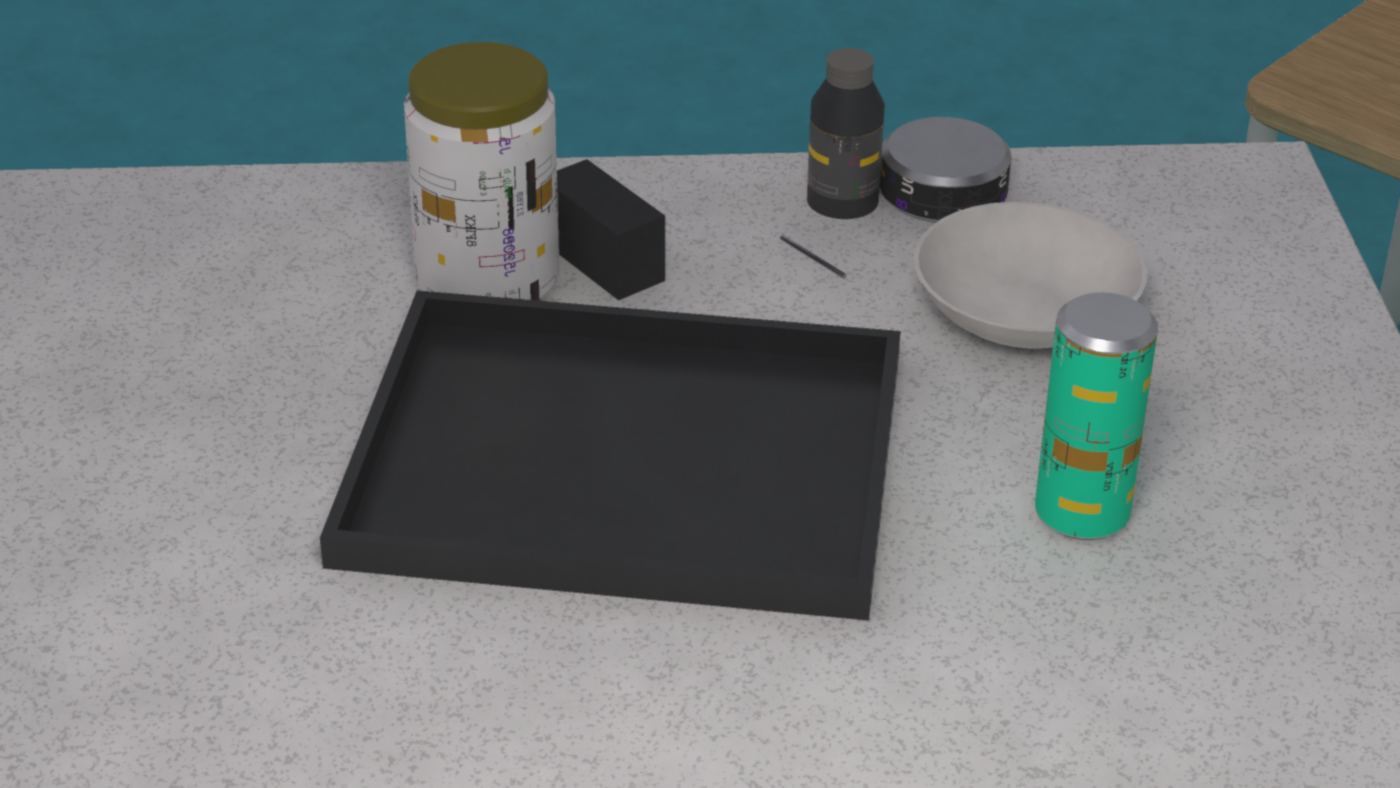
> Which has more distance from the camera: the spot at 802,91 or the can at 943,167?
The spot at 802,91.
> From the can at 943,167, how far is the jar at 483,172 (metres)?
Approximately 0.3 m.
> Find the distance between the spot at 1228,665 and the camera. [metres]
Approximately 1.3 m.
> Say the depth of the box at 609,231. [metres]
Approximately 1.5 m.
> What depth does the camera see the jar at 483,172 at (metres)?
Approximately 1.5 m.
